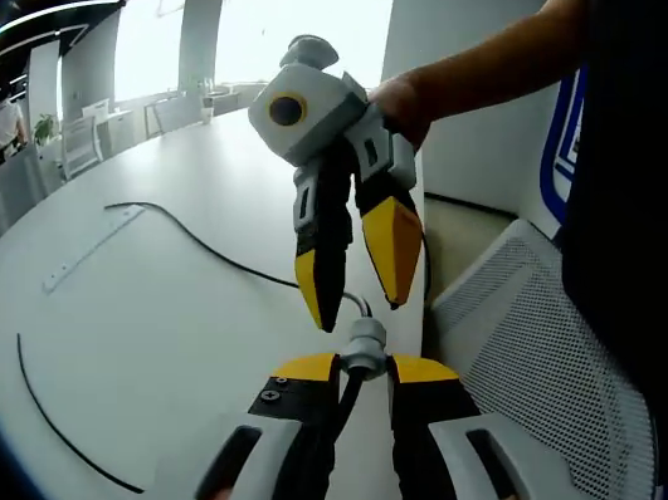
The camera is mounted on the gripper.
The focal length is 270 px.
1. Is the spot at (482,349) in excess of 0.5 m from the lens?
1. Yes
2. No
2. No
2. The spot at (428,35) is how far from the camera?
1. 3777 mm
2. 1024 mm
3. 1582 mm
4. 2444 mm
3. 1582 mm
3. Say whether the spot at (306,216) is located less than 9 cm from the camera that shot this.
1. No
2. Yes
1. No
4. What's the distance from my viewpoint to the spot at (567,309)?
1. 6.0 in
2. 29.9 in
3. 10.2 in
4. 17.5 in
1. 6.0 in
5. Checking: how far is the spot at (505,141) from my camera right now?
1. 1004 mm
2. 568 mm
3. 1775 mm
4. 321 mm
3. 1775 mm
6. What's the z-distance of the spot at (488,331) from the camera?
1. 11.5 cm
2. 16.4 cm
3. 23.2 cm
3. 23.2 cm
